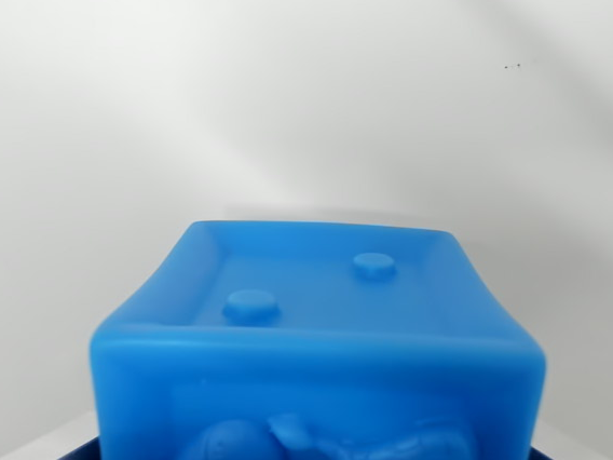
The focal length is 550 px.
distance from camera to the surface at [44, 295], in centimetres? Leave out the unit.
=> 13.8
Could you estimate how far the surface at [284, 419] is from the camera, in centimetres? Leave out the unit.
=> 7.1
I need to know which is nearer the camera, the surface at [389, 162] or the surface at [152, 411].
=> surface at [152, 411]
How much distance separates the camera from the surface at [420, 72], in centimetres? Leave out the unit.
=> 12.2
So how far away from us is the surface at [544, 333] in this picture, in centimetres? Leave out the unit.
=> 13.9
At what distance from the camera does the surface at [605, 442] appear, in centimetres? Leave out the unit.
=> 14.6
